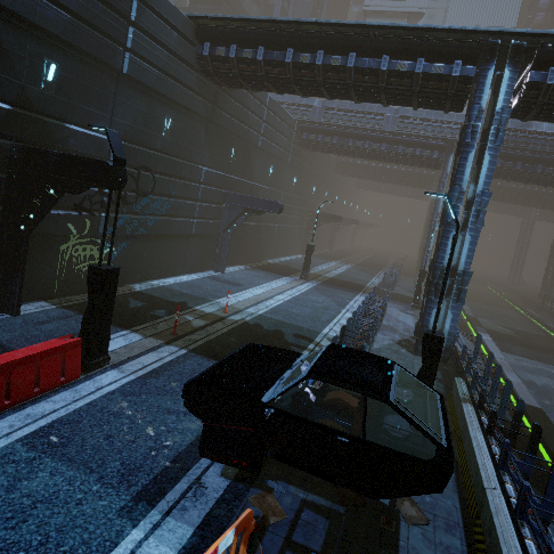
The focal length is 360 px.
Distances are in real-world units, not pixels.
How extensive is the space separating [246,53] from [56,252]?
11.0 m

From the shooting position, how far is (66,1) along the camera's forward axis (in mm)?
10765

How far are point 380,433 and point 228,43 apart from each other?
54.9 feet

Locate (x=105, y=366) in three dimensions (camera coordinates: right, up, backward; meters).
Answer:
(-4.13, -2.11, -9.56)

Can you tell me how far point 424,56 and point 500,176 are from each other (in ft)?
56.7

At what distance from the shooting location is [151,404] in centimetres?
838

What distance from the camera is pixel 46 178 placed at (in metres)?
10.3

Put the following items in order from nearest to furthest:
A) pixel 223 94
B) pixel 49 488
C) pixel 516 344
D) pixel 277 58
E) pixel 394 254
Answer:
pixel 49 488 → pixel 277 58 → pixel 223 94 → pixel 516 344 → pixel 394 254

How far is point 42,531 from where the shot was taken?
209 inches

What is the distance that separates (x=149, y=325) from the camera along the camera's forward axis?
12.7 m

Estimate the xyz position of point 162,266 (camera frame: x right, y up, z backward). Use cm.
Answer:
(-559, 65, -1870)

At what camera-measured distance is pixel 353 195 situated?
59.9 m

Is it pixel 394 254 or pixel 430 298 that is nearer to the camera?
pixel 430 298

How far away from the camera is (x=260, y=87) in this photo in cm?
1714

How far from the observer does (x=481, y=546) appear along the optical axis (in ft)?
18.4

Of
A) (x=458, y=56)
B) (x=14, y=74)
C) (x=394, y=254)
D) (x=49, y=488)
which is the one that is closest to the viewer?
(x=49, y=488)

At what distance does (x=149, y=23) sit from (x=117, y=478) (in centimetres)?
1496

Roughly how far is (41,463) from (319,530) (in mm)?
4458

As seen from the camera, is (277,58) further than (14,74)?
Yes

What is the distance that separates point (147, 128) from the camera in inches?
601

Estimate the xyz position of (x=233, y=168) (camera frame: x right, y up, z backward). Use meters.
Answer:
(-2.64, 6.83, -22.33)

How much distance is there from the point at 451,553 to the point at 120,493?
512cm

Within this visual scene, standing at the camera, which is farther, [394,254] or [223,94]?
[394,254]
